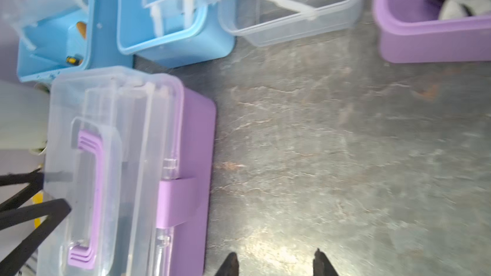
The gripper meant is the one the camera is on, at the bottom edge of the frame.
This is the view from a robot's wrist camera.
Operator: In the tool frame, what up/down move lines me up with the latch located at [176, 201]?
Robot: 0.052 meters down.
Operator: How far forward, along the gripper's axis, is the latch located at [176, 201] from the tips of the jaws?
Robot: 0.107 meters.
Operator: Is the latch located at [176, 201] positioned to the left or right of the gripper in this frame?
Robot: Left.
